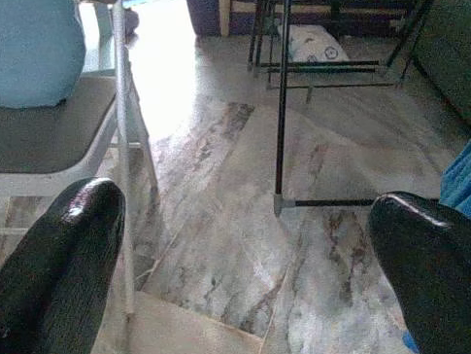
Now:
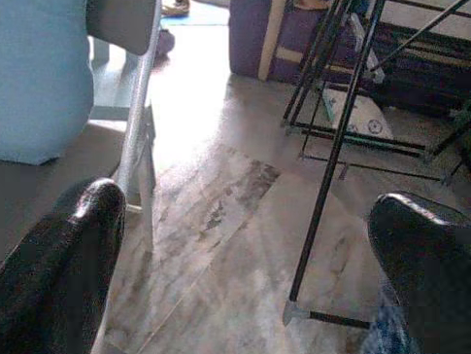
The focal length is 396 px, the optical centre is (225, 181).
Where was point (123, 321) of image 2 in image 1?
[145, 238]
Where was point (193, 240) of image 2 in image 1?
[190, 171]
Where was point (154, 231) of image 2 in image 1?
[156, 171]
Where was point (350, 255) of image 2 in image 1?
[324, 158]
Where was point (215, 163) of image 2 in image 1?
[196, 111]
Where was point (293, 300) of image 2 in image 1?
[279, 193]
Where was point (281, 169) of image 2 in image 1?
[254, 105]
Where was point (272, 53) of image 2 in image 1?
[228, 9]
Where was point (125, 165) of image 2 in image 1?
[120, 93]
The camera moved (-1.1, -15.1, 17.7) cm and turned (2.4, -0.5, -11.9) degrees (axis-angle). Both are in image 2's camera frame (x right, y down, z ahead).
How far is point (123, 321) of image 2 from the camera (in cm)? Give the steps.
In image 1: (145, 238)
Lens distortion: small
Corrected for the turn = (145, 238) rotated by (-2.4, 0.5, 11.9) degrees = (136, 237)
Shift in y = 237 - 321 = -84 px
Pixels from centre = 237 - 181 = 56 px
Depth = (focal length * move down - pixels from centre * move ahead) / shift = (396 * (-15.1) - 56 * 17.7) / (-84) = (-5979.6 - 991.2) / (-84) = -6970.8 / (-84) = 83.0 cm
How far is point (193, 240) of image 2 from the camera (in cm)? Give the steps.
In image 1: (190, 171)
Lens distortion: small
Corrected for the turn = (190, 171) rotated by (-2.4, 0.5, 11.9) degrees = (195, 181)
Shift in y = 181 - 240 = -59 px
Pixels from centre = 181 - 181 = 0 px
Depth = (focal length * move down - pixels from centre * move ahead) / shift = (396 * (-15.1) - 0 * 17.7) / (-59) = (-5979.6 - 0) / (-59) = -5979.6 / (-59) = 101.3 cm
